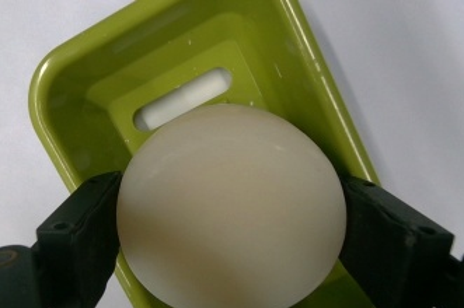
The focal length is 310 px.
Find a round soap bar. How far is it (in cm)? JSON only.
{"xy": [232, 219], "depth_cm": 7.6}
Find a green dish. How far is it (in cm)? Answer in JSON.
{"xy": [166, 39], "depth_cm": 10.8}
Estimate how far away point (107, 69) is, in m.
0.109
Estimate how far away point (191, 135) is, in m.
0.075
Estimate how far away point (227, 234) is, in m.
0.077
